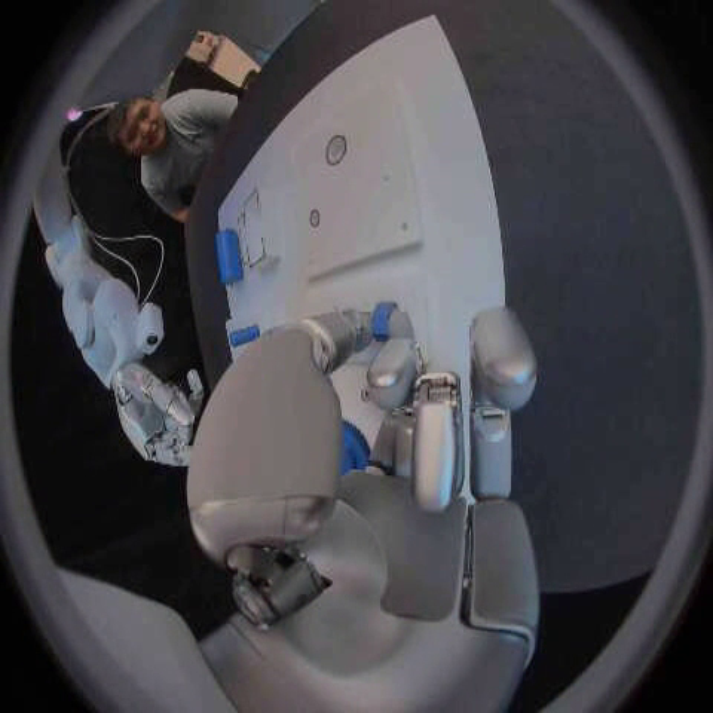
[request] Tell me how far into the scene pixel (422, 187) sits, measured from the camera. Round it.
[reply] 12 cm, roughly.
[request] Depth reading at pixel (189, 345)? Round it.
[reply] Looks like 55 cm.
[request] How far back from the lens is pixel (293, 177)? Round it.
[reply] Depth: 17 cm.
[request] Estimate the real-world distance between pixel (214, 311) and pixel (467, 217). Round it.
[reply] Somewhere around 47 cm.
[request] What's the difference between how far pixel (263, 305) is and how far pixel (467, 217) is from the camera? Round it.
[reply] By about 13 cm.
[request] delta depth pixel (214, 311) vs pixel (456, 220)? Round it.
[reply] 27 cm behind.
